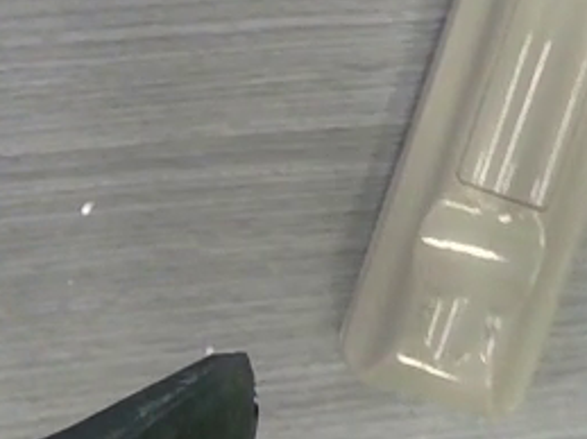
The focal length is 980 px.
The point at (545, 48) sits 23.0 cm from the camera.
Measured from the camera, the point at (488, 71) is 23.3 cm away.
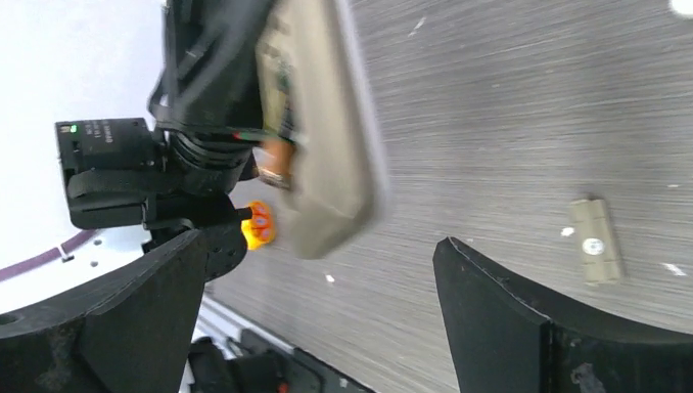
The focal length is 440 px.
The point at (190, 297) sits 13.1 cm from the camera.
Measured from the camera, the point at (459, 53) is 40.0 cm away.
